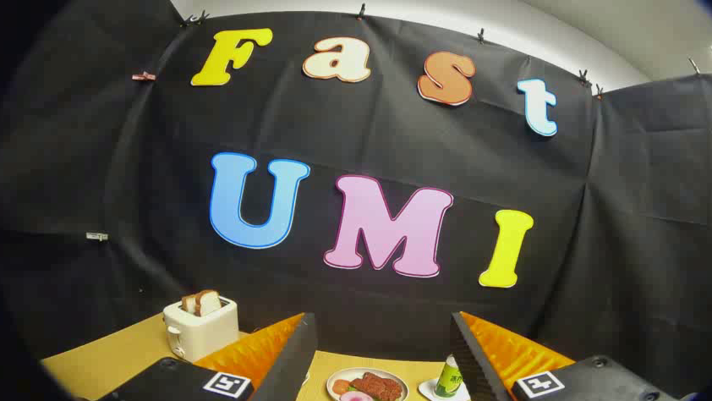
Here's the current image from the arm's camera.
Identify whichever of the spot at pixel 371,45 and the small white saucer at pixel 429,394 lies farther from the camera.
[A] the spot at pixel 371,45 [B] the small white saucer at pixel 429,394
[A] the spot at pixel 371,45
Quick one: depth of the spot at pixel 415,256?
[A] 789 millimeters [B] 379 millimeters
[A] 789 millimeters
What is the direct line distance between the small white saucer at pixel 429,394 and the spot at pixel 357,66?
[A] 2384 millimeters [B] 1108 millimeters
[B] 1108 millimeters
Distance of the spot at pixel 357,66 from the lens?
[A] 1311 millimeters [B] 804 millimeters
[B] 804 millimeters
